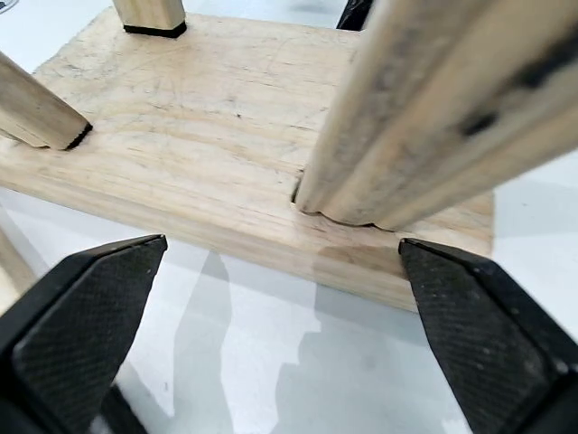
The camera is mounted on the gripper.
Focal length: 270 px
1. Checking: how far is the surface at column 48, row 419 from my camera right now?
Maybe 10.1 cm.
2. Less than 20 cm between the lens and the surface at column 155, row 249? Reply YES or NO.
YES
